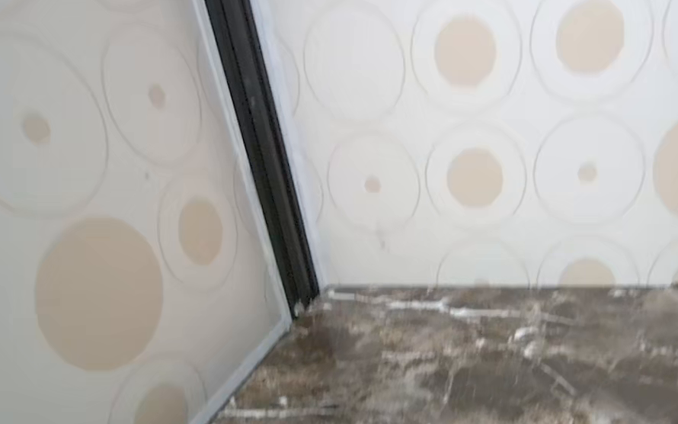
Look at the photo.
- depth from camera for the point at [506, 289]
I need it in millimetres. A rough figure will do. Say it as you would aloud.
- four hundred eighty-five millimetres
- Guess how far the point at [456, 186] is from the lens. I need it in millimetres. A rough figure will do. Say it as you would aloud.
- five hundred twenty-three millimetres
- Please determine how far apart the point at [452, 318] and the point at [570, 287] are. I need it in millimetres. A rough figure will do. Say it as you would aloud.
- one hundred twenty-two millimetres
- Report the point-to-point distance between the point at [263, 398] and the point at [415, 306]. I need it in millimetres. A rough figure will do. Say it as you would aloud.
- one hundred sixty-four millimetres
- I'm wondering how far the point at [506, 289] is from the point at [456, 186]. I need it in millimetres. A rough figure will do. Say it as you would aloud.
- one hundred twelve millimetres
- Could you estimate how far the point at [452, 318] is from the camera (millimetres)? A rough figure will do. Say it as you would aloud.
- four hundred fifty-seven millimetres
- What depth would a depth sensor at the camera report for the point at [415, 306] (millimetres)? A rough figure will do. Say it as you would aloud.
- four hundred ninety-three millimetres
